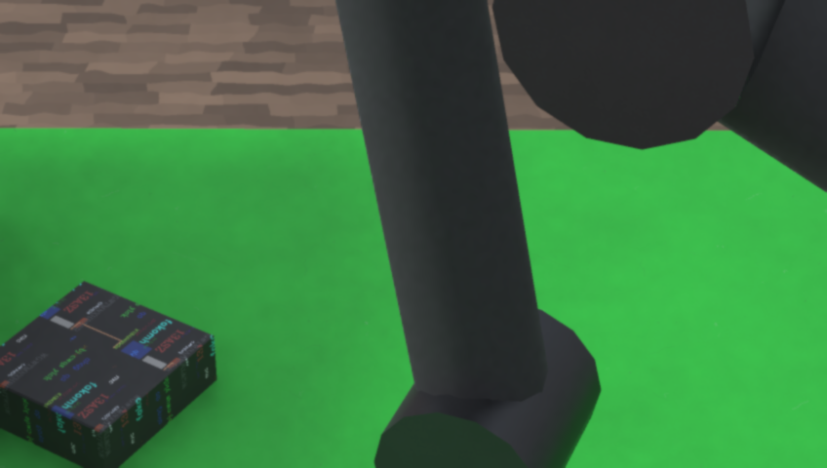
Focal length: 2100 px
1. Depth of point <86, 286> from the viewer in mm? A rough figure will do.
1015
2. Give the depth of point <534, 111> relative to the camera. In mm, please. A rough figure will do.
2499
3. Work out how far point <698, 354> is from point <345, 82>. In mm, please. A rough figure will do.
1568
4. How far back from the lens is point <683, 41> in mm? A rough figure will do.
445
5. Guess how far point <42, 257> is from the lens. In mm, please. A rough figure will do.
1081
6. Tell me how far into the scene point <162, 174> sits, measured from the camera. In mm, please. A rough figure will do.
1144
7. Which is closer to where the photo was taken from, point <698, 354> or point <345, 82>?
point <698, 354>
